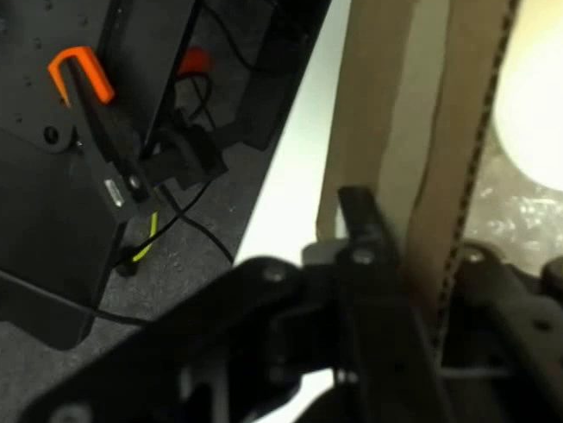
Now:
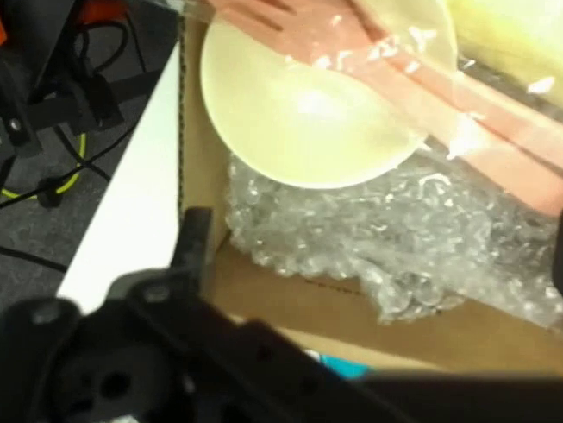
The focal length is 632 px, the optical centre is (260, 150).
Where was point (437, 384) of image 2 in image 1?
on the gripper
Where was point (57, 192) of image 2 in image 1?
[133, 261]
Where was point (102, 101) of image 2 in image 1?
[207, 150]
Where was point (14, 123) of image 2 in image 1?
[133, 180]
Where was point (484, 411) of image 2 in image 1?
on the gripper
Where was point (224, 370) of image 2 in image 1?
on the gripper
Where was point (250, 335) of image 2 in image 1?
on the gripper
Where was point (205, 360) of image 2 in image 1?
on the gripper
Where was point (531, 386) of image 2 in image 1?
on the gripper
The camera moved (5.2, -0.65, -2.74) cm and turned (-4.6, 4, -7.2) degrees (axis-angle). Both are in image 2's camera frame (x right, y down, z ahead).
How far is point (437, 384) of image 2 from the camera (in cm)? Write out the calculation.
Match in image 1: it moves with the camera, so can't triangulate
Depth by eye ≈ 9.4 cm
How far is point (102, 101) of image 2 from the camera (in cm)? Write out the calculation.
Match in image 1: (207, 150)
Lens distortion: small
Corrected for the turn = (207, 150) rotated by (4.6, -4, 7.2) degrees = (166, 90)
Parallax in x = 166 - 102 = 64 px
Pixels from centre = 166 - 260 = -94 px
Depth = (focal length × move right - pixels from centre × move ahead) / parallax = (632 × 5.2 - (-94) × (-2.74)) / 64 = (3286.4 - 257.56) / 64 = 3028.84 / 64 = 47.3 cm
